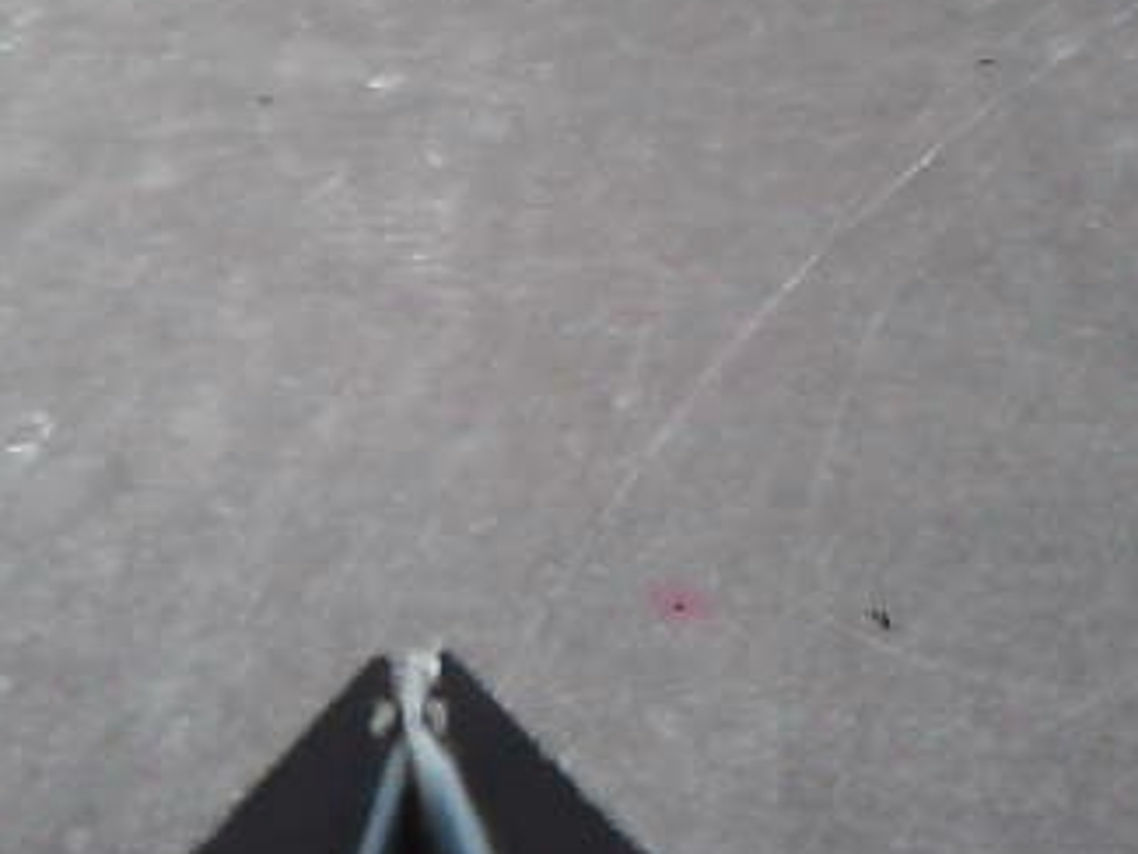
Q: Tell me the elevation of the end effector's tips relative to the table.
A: about 4.5 inches
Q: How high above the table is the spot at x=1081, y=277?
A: about 0.0 inches
